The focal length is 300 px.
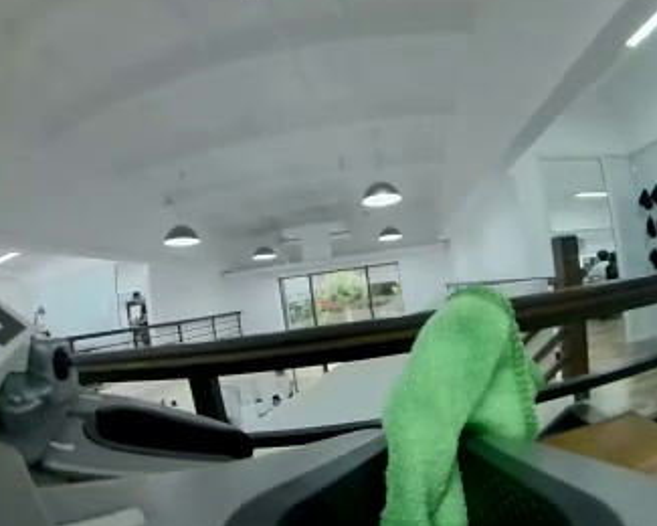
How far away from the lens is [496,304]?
0.308ft

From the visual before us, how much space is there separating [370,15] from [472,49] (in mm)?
1149

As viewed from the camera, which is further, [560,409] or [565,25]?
[560,409]

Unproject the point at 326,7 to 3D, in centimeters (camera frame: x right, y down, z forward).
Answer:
(-18.7, -235.1, 248.8)

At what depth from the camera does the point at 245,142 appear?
183.00 inches

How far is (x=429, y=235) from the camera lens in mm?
6518

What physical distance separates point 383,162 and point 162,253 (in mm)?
4855

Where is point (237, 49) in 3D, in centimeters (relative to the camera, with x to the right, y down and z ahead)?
(-106.7, -217.1, 298.7)

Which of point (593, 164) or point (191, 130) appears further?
point (191, 130)

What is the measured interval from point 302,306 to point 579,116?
6396mm

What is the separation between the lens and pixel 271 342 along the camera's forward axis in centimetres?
64.2

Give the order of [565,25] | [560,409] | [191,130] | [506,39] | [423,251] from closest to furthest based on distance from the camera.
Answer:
[565,25] < [560,409] < [506,39] < [191,130] < [423,251]

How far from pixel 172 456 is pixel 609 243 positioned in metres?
4.209

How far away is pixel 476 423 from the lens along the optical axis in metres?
0.087

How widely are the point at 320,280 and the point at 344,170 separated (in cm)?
258.5

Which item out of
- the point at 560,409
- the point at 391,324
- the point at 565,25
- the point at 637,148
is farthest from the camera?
the point at 637,148

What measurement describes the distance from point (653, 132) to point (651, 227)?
112.9 cm

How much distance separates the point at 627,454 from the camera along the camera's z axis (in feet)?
0.940

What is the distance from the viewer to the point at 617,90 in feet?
7.659

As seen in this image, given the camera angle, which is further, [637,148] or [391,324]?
[637,148]

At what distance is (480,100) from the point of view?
2.752m

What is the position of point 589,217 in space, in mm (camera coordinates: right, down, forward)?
(2983, -609, 2695)

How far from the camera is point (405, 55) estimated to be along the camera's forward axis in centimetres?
303.6
